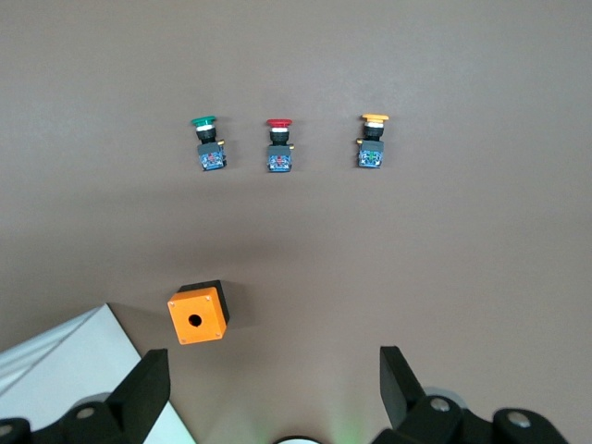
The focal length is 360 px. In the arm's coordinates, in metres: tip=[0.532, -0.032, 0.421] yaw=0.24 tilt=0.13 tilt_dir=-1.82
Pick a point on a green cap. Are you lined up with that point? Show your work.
Green cap: at (204, 120)
Spot straight below the gripper: (304, 200)
Gap right in the image ≈ -0.144 m
Gap up in the image ≈ 0.125 m
Image right, in the arm's axes = (cos(yaw), sin(yaw)) = (cos(0.24), sin(0.24)) = (0.971, 0.238)
Image up, in the arm's axes = (-sin(yaw), cos(yaw)) = (-0.238, 0.971)
Move = gap right * image right + gap up * image up = -0.144 * (0.971, 0.238) + 0.125 * (-0.238, 0.971) = (-0.170, 0.087) m
Goal = tip + move = (0.532, -0.032) + (-0.170, 0.087) = (0.362, 0.055) m
Length of the move = sqrt((-0.170)^2 + 0.087^2) = 0.191 m
Lined up (within 0.02 m)? 0.191 >= 0.02, so no
